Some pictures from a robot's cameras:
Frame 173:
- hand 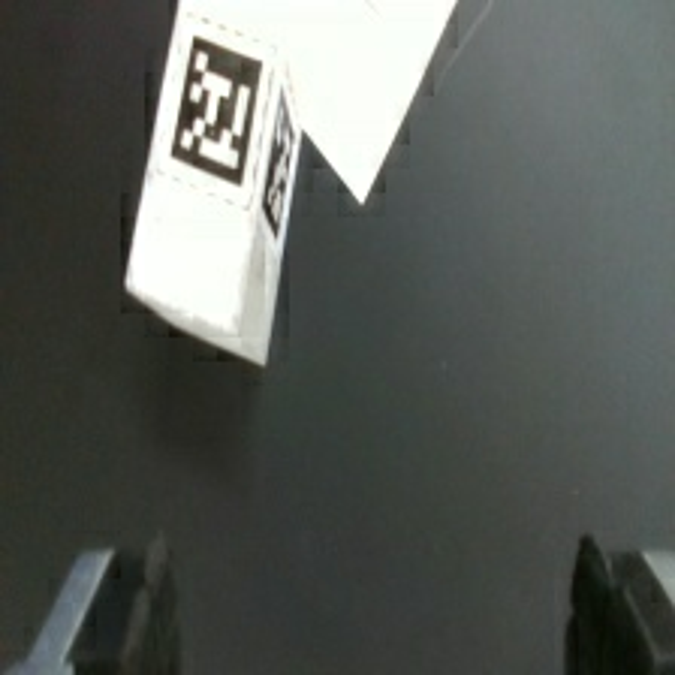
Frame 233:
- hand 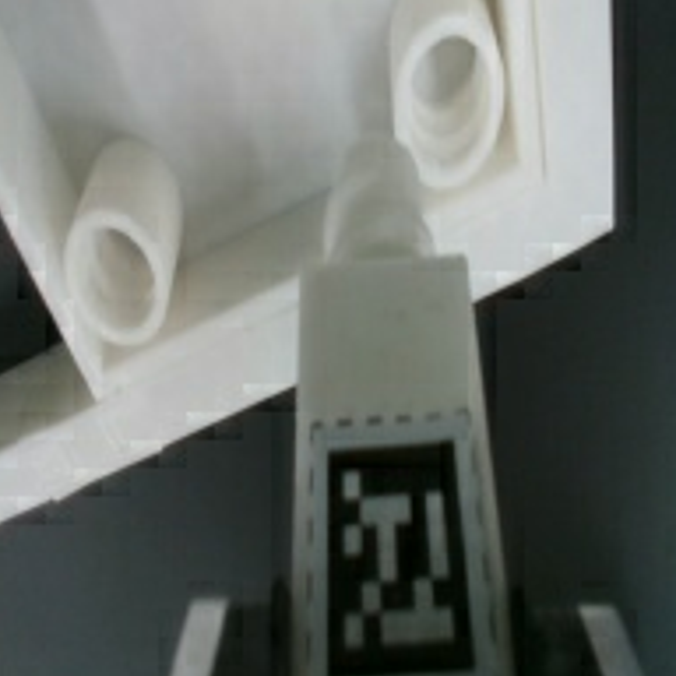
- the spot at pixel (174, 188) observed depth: 20.2 cm
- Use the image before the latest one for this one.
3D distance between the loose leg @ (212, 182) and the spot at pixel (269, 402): 4.3 cm
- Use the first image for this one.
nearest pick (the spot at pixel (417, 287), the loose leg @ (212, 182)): the loose leg @ (212, 182)
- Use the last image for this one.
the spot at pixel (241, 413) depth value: 25.5 cm
